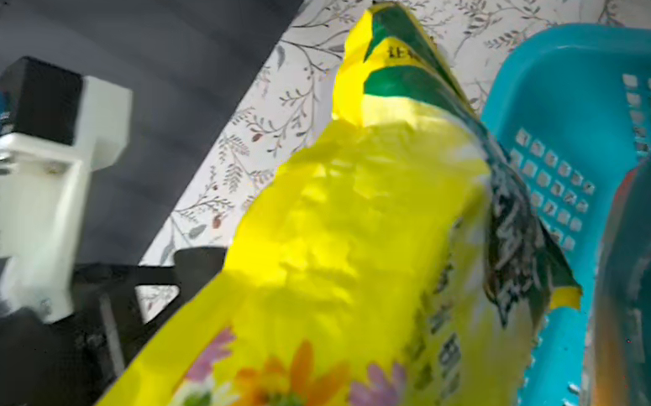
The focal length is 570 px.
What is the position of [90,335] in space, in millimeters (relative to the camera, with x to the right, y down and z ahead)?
(-79, 40, 200)

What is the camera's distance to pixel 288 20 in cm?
55.1

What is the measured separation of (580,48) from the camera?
0.804 feet

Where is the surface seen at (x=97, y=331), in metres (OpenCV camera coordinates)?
(-0.075, 0.038, 0.196)

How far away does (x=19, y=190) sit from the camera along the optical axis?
213mm

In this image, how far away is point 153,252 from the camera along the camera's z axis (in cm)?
56.0

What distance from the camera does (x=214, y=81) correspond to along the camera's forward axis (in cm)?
54.8

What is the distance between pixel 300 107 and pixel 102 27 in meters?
0.178

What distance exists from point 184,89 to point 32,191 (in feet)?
1.112

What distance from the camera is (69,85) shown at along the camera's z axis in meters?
0.215

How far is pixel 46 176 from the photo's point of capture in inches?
8.51

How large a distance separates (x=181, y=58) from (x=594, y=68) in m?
0.378

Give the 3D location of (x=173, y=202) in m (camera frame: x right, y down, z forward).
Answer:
(-0.160, -0.005, 0.602)

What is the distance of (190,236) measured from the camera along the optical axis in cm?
53.4

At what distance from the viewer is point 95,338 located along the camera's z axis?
198 millimetres
